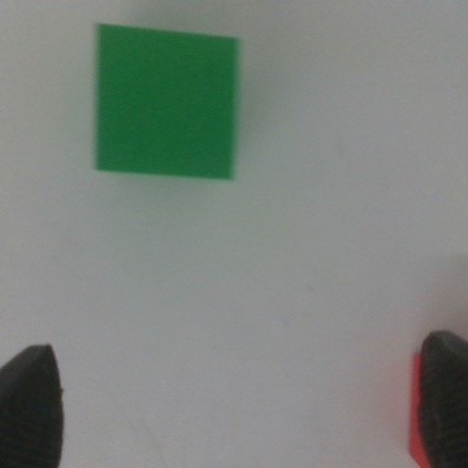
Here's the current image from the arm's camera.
In this image, the green cube at (167, 73) sits on the gripper's left.
In the gripper's forward direction, the gap from the tips to the green cube at (167, 73) measures 11.4 centimeters.
The gripper's vertical error to the green cube at (167, 73), expressed in its own frame, is 4.7 centimeters up.
